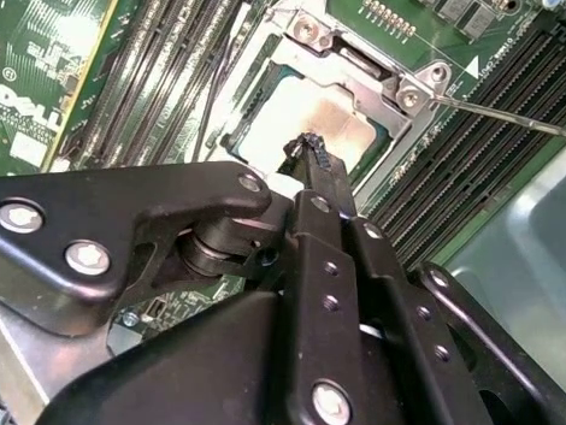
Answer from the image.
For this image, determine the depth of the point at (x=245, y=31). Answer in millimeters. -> 172 millimeters
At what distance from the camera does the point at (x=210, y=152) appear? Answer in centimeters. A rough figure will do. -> 19 centimeters
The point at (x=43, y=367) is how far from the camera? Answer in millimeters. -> 68 millimeters
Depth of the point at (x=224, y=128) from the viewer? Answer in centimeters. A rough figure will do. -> 19 centimeters
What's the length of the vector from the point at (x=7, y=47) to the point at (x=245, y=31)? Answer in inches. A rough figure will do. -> 4 inches
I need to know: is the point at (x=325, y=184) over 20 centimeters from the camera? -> no
